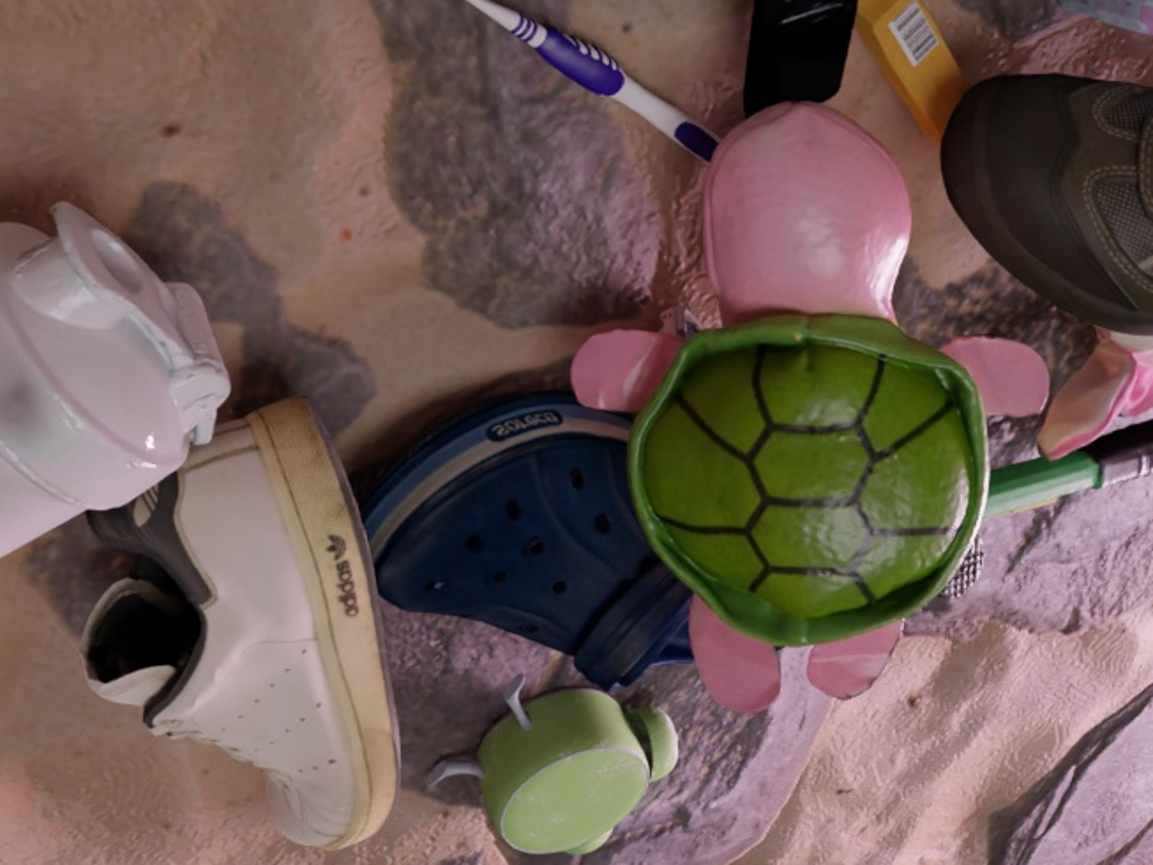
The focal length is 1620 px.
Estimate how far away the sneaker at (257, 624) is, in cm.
63.1
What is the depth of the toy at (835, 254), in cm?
62.4
